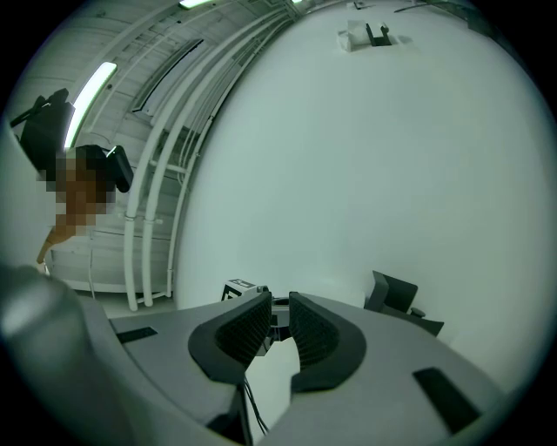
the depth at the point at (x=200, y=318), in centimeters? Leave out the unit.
5.5
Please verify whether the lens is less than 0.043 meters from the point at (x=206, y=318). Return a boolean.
false
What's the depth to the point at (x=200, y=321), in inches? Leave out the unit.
2.0
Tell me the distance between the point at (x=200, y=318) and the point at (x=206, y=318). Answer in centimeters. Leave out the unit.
0.3
